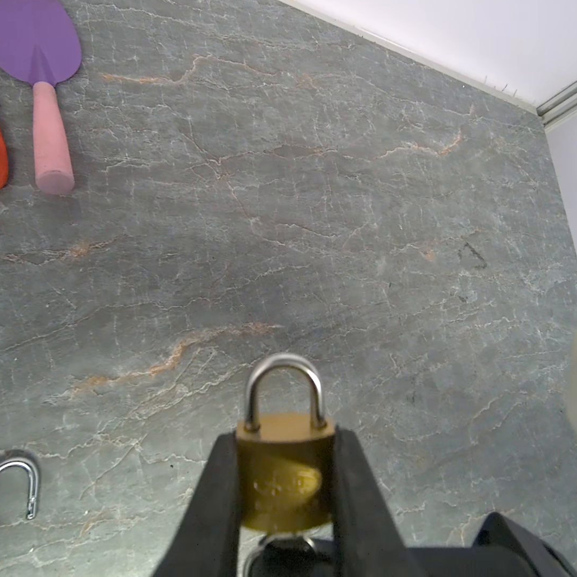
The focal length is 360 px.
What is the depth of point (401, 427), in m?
0.36
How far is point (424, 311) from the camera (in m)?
0.42
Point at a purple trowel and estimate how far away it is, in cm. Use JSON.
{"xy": [30, 30], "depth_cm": 32.9}
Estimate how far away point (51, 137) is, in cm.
28.7
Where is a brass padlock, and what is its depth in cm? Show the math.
Pixel: (283, 444)
Opposite edges: (236, 443), (333, 443)
Size in pixels = 333 - 236 = 97 px
Physical size ≈ 2.3 cm
Depth = focal length * physical size / size in pixels = 360 * 2.3 / 97 = 8.5 cm
